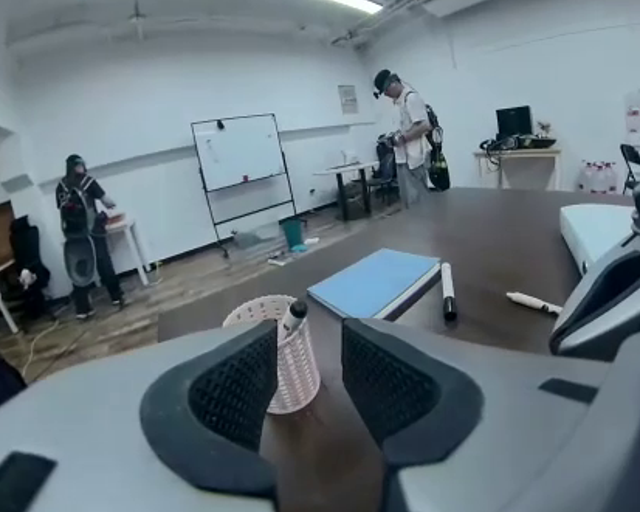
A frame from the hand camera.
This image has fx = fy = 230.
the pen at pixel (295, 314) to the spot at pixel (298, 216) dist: 3.6 m
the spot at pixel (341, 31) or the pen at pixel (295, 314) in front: the pen at pixel (295, 314)
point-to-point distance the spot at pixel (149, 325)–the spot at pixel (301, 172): 2.9 m
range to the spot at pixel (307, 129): 3.3 m
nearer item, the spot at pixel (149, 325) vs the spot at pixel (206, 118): the spot at pixel (149, 325)
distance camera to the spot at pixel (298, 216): 3.7 m
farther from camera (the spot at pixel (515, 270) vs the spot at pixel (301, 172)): the spot at pixel (301, 172)
